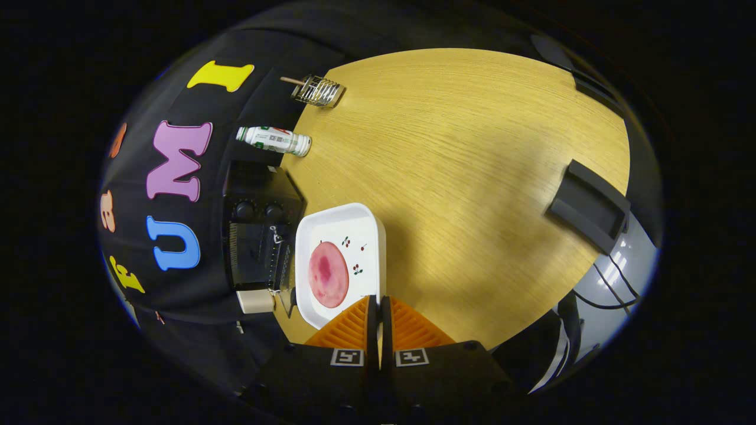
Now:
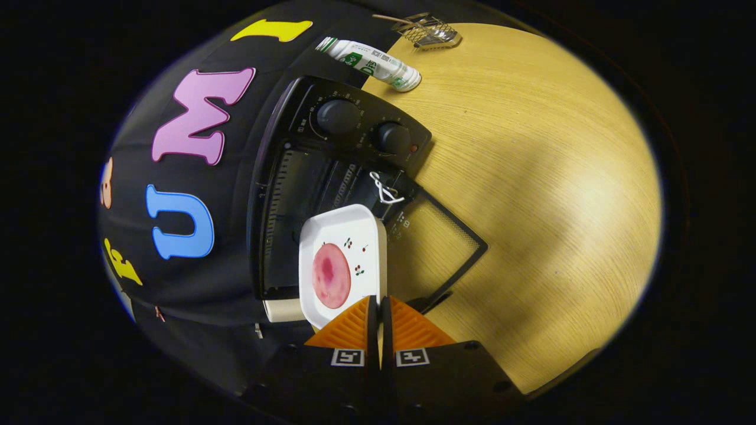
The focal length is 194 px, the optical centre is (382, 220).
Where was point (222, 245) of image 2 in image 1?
[206, 258]
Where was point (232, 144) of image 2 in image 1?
[205, 185]
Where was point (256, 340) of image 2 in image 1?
[238, 335]
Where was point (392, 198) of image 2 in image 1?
[280, 238]
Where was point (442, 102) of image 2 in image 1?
[312, 170]
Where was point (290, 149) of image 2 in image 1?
[230, 223]
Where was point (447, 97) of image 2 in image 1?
[315, 167]
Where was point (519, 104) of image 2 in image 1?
[341, 175]
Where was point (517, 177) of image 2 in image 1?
hidden
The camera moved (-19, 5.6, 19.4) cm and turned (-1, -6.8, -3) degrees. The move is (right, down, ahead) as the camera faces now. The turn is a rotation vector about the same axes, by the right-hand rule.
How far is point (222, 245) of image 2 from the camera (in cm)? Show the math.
Same point in image 1: (206, 258)
Lens distortion: too large to triangulate
Estimated depth ≈ 54.2 cm
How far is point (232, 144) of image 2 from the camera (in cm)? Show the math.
Same point in image 1: (205, 185)
Lens distortion: too large to triangulate
Estimated depth ≈ 41.0 cm
